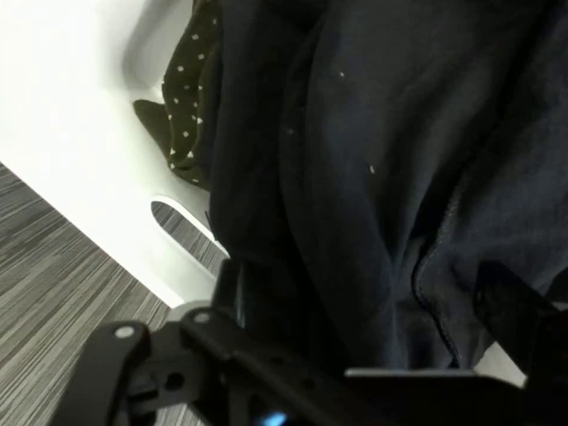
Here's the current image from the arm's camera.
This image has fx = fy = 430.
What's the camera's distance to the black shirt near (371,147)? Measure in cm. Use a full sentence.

In camera coordinates, the black shirt near (371,147) has a depth of 16.8 centimeters.

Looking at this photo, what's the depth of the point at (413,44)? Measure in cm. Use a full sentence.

The depth at the point at (413,44) is 15.7 centimeters.

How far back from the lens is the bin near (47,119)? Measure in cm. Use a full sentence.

The depth at the bin near (47,119) is 20.4 centimeters.

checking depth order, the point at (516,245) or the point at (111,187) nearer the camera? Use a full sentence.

Weighing the point at (516,245) against the point at (111,187) for camera distance, the nearer is the point at (516,245).

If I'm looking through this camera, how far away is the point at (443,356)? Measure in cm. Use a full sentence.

The photo places the point at (443,356) at a depth of 20.0 centimeters.

